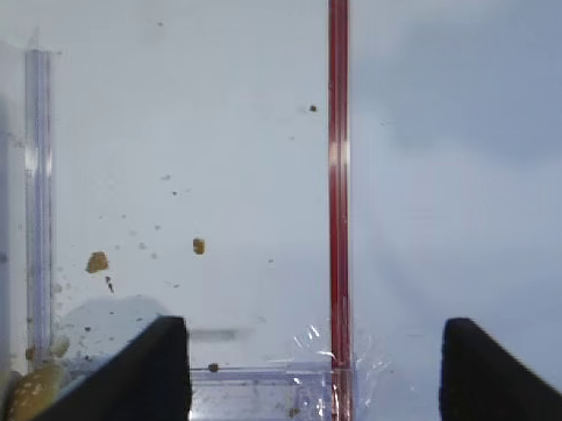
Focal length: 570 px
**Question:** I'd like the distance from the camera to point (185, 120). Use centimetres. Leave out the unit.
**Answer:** 31.9

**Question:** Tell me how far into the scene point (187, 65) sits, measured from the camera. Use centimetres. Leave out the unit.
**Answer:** 31.8

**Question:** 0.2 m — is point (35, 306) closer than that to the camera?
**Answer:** No.

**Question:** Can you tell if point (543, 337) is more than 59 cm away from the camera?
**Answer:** No.

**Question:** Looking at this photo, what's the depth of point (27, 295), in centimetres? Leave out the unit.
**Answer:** 32.8

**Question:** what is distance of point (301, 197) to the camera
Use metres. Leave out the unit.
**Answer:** 0.313

